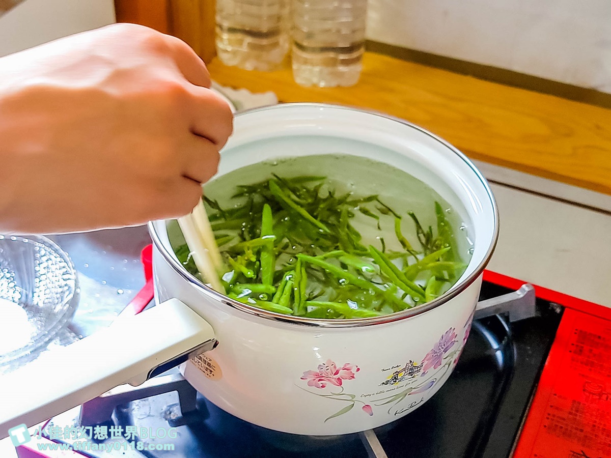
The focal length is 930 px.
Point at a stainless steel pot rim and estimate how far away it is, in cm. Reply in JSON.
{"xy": [344, 322], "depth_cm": 49.1}
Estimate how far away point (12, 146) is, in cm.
42.8
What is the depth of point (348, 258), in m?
0.62
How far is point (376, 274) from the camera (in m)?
0.62
